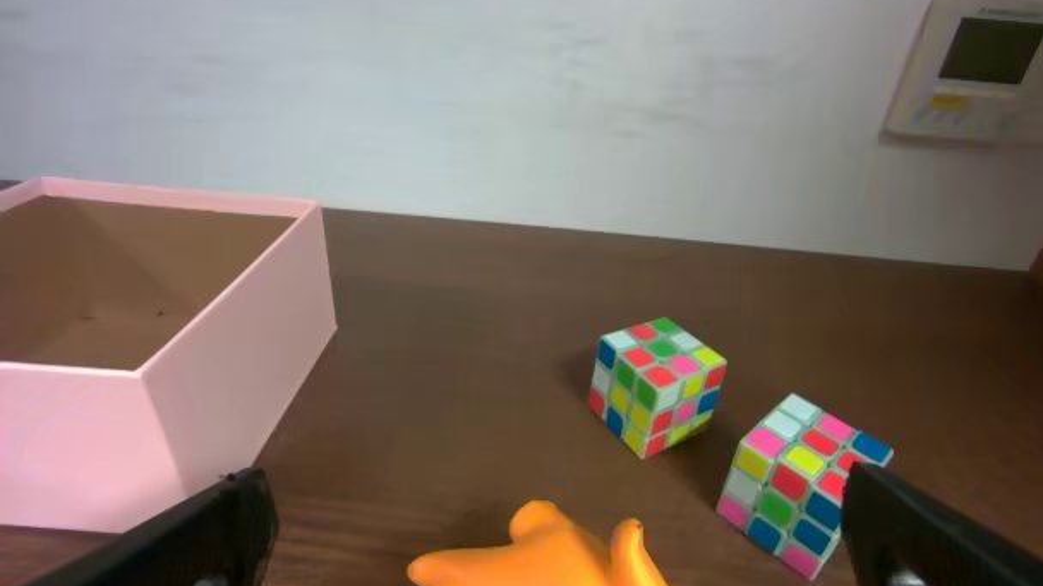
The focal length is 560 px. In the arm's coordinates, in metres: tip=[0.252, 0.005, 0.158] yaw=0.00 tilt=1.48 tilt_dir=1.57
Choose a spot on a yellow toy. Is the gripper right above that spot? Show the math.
Yellow toy: at (549, 574)
Going straight down, the gripper lands: below the image
Gap right in the image ~ 0.010 m
Gap up in the image ~ 0.057 m
Image right, in the arm's axes = (cos(yaw), sin(yaw)) = (cos(0.00), sin(0.00)) = (1.000, 0.000)
Image up, in the arm's axes = (-sin(yaw), cos(yaw)) = (0.000, 1.000)
Move = gap right * image right + gap up * image up = 0.010 * (1.000, 0.000) + 0.057 * (0.000, 1.000) = (0.010, 0.057) m
New position = tip + move = (0.252, 0.005) + (0.010, 0.057) = (0.262, 0.062) m
Distance to move = sqrt(0.010**2 + 0.057**2) = 0.058 m
Lined up (within 0.02 m)? 0.058 >= 0.02, so no
